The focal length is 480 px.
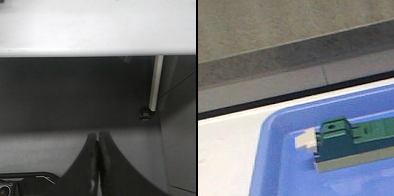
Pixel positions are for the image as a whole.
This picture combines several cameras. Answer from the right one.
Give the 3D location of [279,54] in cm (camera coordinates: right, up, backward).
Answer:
(-2.4, 6.5, -72.9)

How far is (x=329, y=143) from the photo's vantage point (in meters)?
0.56

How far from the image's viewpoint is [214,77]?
755mm

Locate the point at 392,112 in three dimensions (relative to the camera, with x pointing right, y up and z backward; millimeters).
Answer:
(131, -20, -651)

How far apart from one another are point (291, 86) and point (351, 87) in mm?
93

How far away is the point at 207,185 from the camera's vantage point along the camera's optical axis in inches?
24.93

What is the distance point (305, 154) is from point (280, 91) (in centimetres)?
16.8

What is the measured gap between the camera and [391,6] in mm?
733

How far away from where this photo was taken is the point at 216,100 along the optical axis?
779 millimetres

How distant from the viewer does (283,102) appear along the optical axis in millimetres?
770

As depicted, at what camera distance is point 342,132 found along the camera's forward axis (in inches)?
22.14

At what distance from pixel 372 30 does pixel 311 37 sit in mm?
91

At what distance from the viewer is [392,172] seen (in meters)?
0.55

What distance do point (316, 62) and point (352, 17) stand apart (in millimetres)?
89
